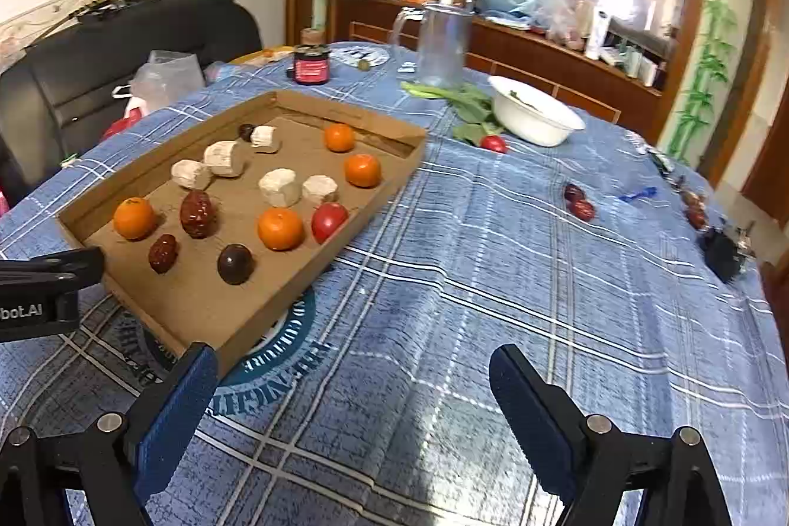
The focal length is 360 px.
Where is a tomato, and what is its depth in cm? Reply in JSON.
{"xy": [330, 216], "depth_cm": 26.1}
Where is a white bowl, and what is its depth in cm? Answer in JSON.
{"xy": [528, 112], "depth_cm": 40.3}
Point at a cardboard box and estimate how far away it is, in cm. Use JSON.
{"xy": [185, 304], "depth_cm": 22.5}
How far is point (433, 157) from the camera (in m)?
0.39
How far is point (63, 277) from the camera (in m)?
0.11
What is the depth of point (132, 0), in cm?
93.0
